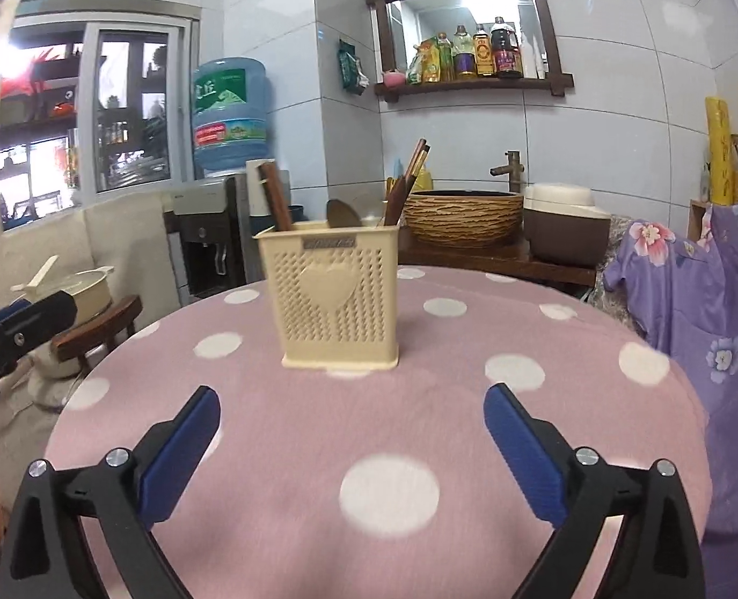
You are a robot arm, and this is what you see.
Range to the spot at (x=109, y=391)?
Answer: Somewhere near 29.9 centimeters.
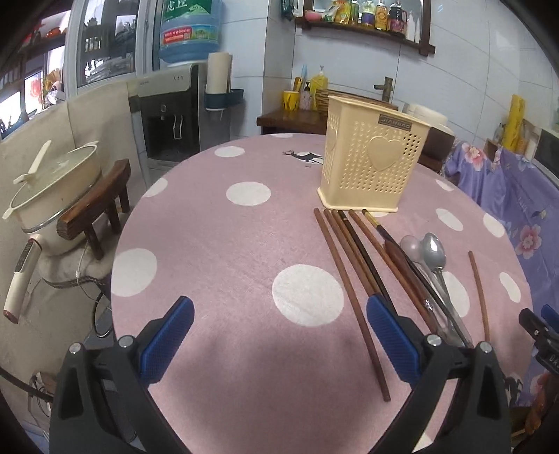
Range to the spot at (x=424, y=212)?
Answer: Somewhere near 32.5 centimeters.
